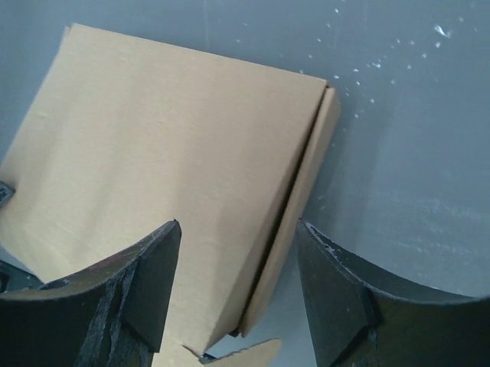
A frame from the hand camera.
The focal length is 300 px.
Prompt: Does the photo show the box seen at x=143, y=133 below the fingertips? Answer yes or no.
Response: No.

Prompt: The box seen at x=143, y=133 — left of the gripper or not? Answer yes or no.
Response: Yes.

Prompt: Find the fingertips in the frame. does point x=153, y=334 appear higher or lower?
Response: Lower.

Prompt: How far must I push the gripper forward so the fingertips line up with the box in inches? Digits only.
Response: 3.6

